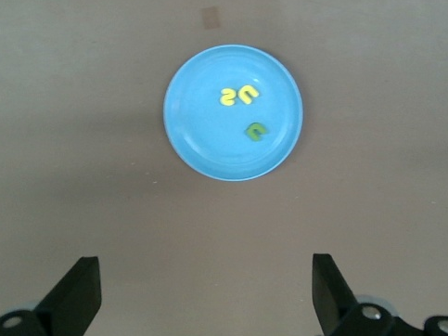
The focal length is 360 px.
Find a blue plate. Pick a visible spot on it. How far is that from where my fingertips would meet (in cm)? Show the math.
Where the fingertips would meet: pixel (208, 263), depth ≈ 16.4 cm
Blue plate: pixel (233, 102), depth ≈ 52.6 cm
Ahead = object depth − fingertip depth = 52.6 − 16.4 = 36.2 cm
Right of the fingertips ≈ 1.4 cm
Down from the fingertips ≈ -9.9 cm
Total distance = √(ahead² + right² + down²) = √(36.2² + 1.4² + (-9.9)²) = 37.6 cm
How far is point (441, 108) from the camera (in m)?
0.518
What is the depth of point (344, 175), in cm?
54.6
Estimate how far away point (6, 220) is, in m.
0.592
